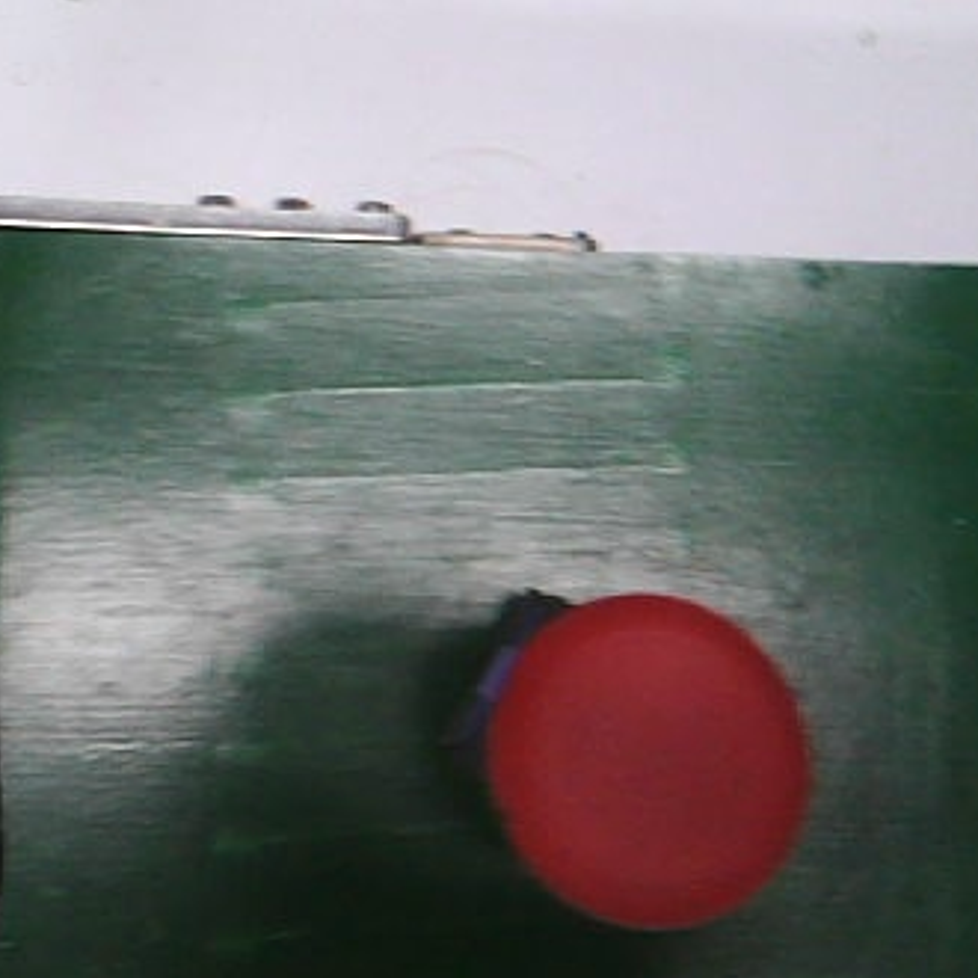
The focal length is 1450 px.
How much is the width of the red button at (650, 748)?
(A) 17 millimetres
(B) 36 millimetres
B
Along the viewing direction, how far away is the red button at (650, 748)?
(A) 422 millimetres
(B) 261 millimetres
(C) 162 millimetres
C
